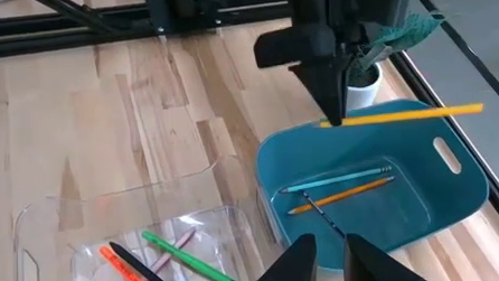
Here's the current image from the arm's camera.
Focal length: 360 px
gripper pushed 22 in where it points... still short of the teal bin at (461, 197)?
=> No
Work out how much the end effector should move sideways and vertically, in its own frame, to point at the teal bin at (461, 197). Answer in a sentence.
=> It's 8.2 in right and 5.2 in down.
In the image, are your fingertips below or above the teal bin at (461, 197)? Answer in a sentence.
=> In the image, the fingertips are below the teal bin at (461, 197).
